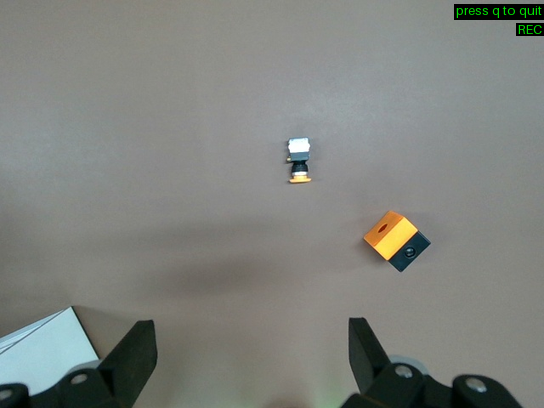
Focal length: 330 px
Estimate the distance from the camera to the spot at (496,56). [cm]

56.4 centimetres

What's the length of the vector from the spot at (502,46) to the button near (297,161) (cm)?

40.5 centimetres

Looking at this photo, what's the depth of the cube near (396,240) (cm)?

53.8 centimetres

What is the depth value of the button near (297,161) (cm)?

57.5 centimetres

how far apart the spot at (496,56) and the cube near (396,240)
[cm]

36.7 centimetres

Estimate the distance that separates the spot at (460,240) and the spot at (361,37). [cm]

40.8 centimetres

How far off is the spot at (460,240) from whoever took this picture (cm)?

61.1 centimetres

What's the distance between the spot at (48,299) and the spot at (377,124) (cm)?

71.7 centimetres

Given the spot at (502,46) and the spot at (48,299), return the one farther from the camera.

The spot at (48,299)

